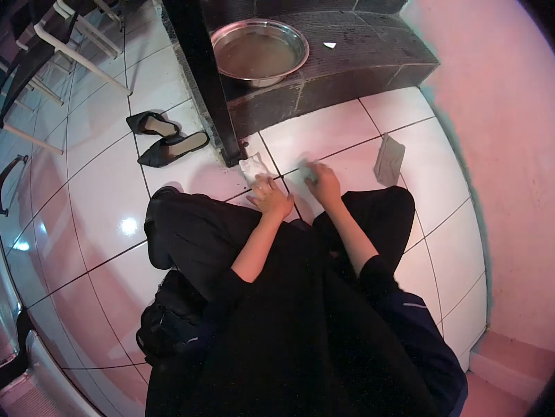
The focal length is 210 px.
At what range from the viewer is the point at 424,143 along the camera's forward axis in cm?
67.6

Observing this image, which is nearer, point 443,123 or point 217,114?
point 217,114

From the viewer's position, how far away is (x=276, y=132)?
0.643m

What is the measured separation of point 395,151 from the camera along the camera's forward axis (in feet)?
2.124

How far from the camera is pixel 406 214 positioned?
50.2 centimetres

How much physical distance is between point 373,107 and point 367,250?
556mm

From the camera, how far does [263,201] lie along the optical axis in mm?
546

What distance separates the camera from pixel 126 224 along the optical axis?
0.553 meters

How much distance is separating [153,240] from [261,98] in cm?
47.6

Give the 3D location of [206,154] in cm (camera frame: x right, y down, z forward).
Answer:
(-21.6, -16.7, 61.4)

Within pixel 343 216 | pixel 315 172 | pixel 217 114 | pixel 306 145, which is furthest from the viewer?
pixel 306 145

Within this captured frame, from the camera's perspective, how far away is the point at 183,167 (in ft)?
1.978

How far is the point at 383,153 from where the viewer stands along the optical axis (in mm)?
648

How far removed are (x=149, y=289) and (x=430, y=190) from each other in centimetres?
102.3

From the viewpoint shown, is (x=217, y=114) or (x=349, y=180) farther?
(x=349, y=180)

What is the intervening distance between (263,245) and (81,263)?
0.727 m

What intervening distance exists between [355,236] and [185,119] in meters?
0.623

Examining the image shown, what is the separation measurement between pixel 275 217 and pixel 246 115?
27.2 cm

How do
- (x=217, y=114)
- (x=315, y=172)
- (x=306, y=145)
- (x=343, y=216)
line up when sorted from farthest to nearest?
1. (x=306, y=145)
2. (x=315, y=172)
3. (x=343, y=216)
4. (x=217, y=114)

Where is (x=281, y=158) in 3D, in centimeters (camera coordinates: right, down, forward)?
(1.3, -14.8, 62.9)

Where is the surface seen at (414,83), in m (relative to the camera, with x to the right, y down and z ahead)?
(0.617, -0.556, 0.683)

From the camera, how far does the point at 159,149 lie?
1.901ft
